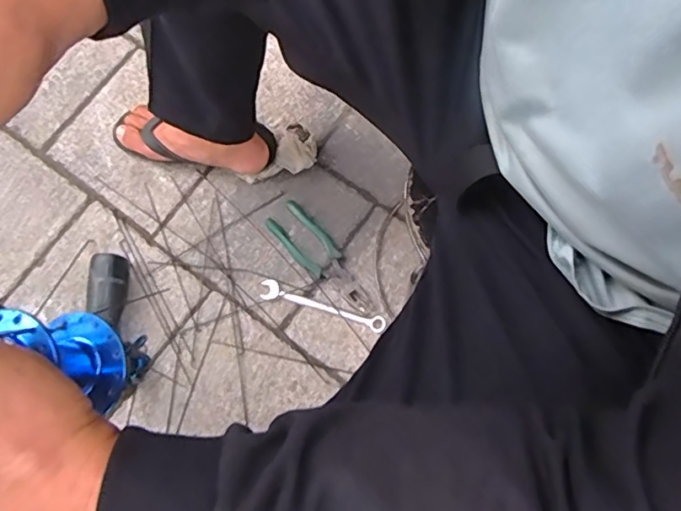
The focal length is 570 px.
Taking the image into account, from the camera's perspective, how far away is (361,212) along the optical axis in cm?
88.4

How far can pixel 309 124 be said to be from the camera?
3.029 ft

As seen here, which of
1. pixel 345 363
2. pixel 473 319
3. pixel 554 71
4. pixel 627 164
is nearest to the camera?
pixel 627 164

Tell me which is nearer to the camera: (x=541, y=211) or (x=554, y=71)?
(x=554, y=71)

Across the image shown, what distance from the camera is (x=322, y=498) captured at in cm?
24.4

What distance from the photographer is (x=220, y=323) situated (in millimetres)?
846

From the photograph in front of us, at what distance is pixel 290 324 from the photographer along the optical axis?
2.762 feet

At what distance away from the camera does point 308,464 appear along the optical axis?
0.253 meters

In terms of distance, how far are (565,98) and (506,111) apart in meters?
0.052

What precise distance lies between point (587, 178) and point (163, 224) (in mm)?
726

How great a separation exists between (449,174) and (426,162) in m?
0.033

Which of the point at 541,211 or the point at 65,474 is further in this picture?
the point at 541,211

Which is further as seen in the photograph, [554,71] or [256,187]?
[256,187]

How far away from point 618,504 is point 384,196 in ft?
2.324

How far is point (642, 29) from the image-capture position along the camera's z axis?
234 mm

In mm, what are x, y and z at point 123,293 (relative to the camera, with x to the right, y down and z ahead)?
(-318, 56, 841)

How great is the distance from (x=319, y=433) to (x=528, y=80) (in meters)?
0.216

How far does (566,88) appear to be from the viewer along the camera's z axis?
289 millimetres

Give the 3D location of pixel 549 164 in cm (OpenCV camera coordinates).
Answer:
(12.0, -5.2, 32.8)

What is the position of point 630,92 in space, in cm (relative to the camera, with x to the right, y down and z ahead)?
(12.5, -7.0, 24.7)

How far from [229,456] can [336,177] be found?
684 millimetres

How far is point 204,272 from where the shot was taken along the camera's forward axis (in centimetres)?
87.0

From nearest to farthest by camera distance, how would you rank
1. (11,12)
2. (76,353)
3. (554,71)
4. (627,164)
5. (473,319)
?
(11,12) < (627,164) < (554,71) < (76,353) < (473,319)
